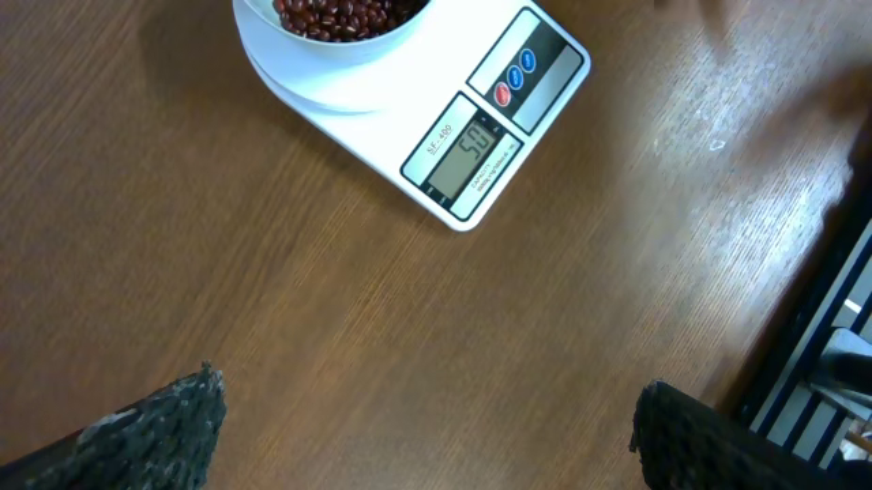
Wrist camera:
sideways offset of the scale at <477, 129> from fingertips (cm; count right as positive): 2.7
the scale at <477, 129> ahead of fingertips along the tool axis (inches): 8.8
